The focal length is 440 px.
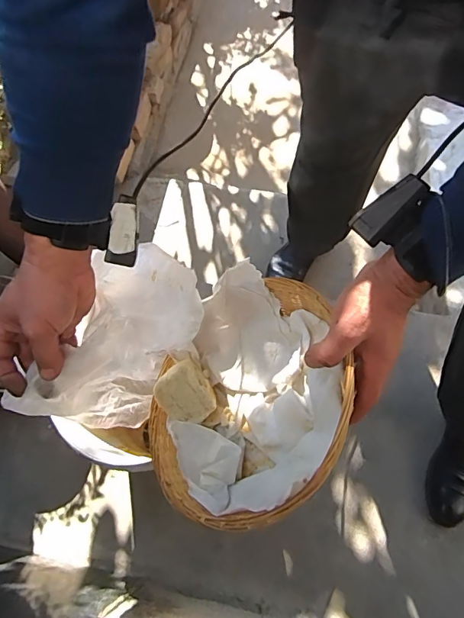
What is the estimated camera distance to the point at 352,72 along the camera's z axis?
590 mm

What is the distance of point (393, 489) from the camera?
0.866 meters

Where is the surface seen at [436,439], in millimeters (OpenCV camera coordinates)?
(410, 263, 874)

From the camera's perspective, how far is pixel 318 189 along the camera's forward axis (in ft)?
2.788

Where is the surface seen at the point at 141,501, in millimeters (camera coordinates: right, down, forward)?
(-188, 400, 904)

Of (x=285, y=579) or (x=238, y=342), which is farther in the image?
(x=285, y=579)

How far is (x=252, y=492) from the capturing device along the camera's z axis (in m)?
0.474

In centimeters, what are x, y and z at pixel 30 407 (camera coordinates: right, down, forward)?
(-21.7, 10.6, 47.0)

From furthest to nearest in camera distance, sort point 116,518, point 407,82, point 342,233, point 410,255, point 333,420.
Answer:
point 342,233
point 116,518
point 407,82
point 333,420
point 410,255

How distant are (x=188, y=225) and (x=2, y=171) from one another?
1.686 feet

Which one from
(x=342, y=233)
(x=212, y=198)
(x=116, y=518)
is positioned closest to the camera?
(x=116, y=518)

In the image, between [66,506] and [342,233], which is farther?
[342,233]

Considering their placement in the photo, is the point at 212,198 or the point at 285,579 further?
the point at 212,198

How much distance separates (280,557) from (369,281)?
2.194ft

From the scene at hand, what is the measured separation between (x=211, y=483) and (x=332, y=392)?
167 millimetres

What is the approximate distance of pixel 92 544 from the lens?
34.27 inches

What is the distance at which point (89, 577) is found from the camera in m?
0.838

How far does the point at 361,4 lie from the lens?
506 mm

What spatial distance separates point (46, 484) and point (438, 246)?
89.4 cm

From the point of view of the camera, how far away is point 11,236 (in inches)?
42.92

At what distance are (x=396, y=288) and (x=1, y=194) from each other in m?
1.018

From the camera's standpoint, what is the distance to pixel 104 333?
1.510 feet
